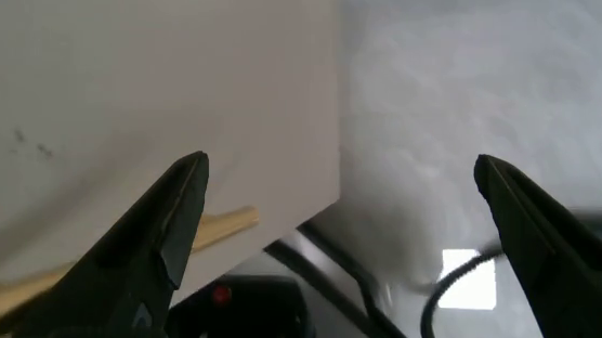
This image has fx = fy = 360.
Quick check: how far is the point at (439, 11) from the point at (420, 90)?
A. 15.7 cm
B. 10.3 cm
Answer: A.
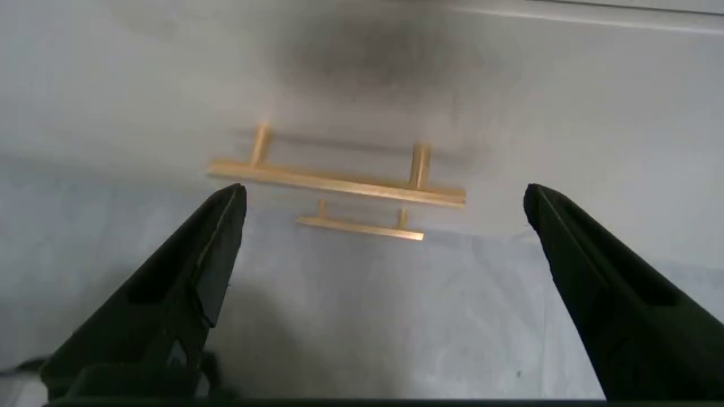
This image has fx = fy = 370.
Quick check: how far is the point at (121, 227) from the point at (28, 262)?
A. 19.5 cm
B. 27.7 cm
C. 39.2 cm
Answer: A.
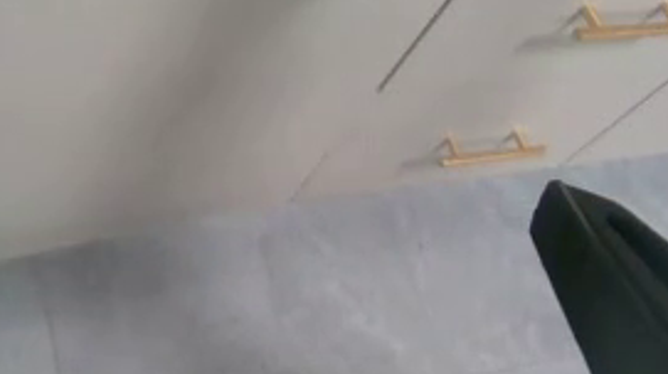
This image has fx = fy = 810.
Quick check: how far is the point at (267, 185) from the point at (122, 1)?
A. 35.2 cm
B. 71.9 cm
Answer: A.
